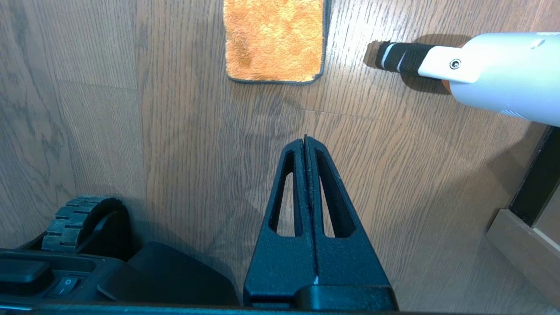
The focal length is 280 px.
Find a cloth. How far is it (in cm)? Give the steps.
Position in the image: (274, 39)
Endpoints: (225, 42), (326, 42)
Span in the image = 326 − 225 = 101 px
Actual span ≈ 14.1 cm
Distance from the camera = focal length × actual span / span in the image = 280 × 14.1 / 101 = 39.1 cm
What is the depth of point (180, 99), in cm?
43.5
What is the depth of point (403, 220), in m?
0.497
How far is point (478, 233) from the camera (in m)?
0.501
